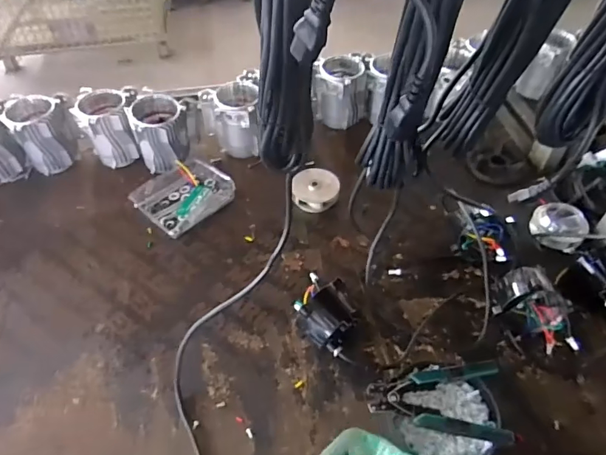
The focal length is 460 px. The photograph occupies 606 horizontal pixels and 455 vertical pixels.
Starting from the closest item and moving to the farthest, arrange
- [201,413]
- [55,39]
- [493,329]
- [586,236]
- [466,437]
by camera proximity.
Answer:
[466,437]
[201,413]
[493,329]
[586,236]
[55,39]

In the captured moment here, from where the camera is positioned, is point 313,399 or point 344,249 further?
point 344,249

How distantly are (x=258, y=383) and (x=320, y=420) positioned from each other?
0.351 feet

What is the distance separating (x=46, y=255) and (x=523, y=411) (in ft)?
2.713

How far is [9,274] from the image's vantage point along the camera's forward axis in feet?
2.631

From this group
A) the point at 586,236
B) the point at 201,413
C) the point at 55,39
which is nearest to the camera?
the point at 201,413

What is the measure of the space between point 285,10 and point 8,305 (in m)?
0.700

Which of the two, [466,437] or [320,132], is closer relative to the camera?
[466,437]

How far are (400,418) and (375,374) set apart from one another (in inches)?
3.37

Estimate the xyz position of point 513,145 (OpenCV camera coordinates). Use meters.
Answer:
(0.442, -0.172, 0.965)

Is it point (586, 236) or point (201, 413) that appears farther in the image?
point (586, 236)

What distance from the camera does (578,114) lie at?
19.69 inches

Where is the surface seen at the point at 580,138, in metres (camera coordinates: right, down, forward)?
(0.309, -0.099, 0.511)

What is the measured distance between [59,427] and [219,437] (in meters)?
0.233

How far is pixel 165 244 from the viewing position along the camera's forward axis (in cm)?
86.6

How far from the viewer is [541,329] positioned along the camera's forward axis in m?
0.722

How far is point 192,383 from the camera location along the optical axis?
691 millimetres

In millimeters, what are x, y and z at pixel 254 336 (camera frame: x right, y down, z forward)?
(-79, 176, 745)

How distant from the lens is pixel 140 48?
253.1cm

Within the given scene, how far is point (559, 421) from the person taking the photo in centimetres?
63.1

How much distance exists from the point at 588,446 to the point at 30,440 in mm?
775

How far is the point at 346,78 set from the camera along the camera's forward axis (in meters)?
0.982

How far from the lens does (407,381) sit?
625mm
